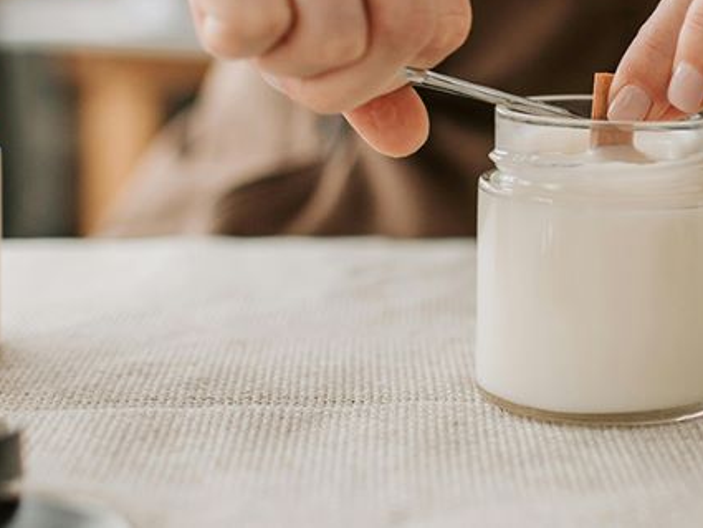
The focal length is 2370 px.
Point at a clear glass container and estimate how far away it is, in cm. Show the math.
Location: (607, 267)
Edges: (588, 101), (604, 419)
Apparent span = √((604 − 588)² + (419 − 101)²) = 318 px
True span ≈ 8.3 cm
Depth = focal length × true span / apparent span = 2370 × 8.3 / 318 = 61.9 cm
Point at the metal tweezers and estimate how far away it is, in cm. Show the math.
Location: (480, 93)
Edges: (404, 73), (579, 118)
Apparent span = √((579 − 404)² + (118 − 73)²) = 181 px
True span ≈ 4.9 cm
Depth = focal length × true span / apparent span = 2370 × 4.9 / 181 = 64.2 cm
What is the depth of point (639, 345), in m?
0.612
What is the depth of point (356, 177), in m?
0.947
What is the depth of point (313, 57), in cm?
57.4
